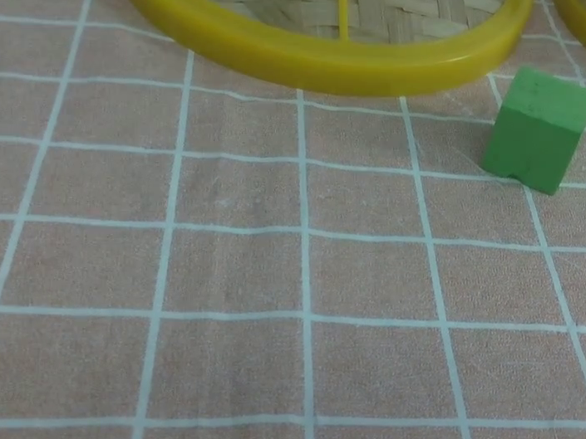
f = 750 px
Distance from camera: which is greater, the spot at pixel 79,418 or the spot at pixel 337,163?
The spot at pixel 337,163 is more distant.
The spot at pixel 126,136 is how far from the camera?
Roughly 308mm from the viewpoint.
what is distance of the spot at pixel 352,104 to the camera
The spot at pixel 352,104 sits about 342mm away.
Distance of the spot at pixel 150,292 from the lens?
Looks like 252mm.
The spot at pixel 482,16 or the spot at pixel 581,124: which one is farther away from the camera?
The farther one is the spot at pixel 482,16.
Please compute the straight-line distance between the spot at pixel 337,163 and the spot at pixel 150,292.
Looks like 99mm.
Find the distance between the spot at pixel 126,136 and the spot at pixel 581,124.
They're about 182mm apart.
